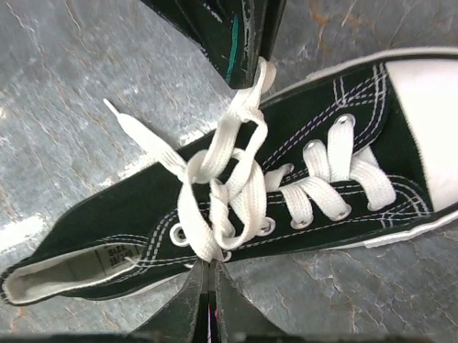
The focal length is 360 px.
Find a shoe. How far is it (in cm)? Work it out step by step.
Location: (368, 155)
Edge pixels: (239, 92), (270, 254)
Span in the image = sqrt((270 - 239)^2 + (254 - 92)^2) = 165 px
Physical span: about 7.6 cm
Distance from the camera = focal length * physical span / span in the image = 360 * 7.6 / 165 = 16.6 cm
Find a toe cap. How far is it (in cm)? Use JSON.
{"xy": [453, 100], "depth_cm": 14.6}
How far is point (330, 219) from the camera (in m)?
0.152
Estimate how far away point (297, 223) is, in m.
0.149
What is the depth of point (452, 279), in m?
0.188
